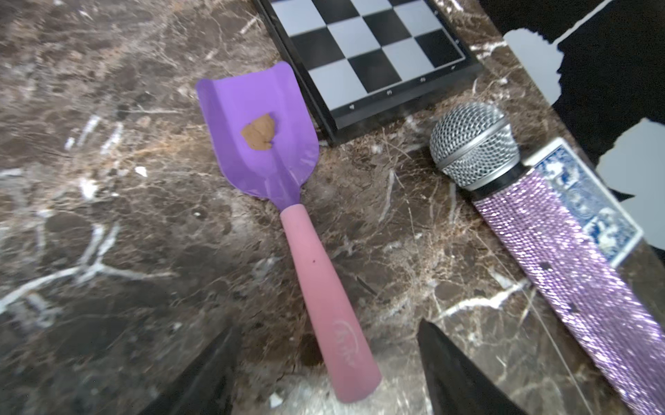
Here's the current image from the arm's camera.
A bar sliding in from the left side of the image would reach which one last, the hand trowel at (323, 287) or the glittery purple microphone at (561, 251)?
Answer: the glittery purple microphone
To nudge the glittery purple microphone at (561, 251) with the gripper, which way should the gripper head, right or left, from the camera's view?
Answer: right
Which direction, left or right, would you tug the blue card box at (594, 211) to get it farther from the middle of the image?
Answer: right
